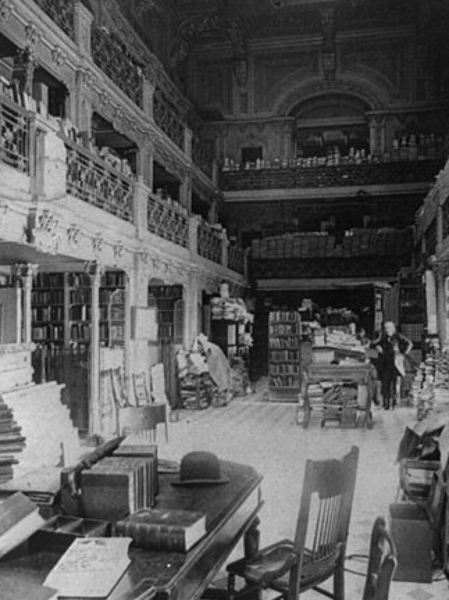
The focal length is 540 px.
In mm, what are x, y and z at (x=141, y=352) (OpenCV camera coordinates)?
(-1209, 764, 8080)

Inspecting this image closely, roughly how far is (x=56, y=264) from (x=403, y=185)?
9.71 m

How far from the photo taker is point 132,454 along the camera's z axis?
243 centimetres

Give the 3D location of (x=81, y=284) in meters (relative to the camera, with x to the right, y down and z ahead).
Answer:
(-2.25, -0.26, 8.79)

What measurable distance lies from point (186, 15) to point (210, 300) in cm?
629

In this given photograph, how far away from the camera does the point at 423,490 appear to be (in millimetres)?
3700

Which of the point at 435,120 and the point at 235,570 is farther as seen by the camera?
the point at 435,120

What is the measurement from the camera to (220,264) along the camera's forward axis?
12824 millimetres

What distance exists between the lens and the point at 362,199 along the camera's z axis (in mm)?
14292

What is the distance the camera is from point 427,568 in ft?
10.4

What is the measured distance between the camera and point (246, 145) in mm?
15595

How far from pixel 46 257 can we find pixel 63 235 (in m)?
0.41

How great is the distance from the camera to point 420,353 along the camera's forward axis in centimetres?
1156

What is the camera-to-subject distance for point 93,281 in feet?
24.0

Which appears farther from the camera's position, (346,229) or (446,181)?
(346,229)

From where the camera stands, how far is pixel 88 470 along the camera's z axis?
84.7 inches

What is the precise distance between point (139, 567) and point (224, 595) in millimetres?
1130

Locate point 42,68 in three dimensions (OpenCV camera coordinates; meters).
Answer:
(-2.38, -3.06, 7.28)

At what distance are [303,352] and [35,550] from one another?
325 inches

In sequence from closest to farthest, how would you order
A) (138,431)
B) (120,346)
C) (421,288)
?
(138,431)
(120,346)
(421,288)

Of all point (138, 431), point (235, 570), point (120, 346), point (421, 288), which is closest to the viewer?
point (235, 570)

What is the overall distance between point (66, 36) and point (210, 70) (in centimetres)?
818

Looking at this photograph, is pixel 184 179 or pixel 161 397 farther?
pixel 184 179
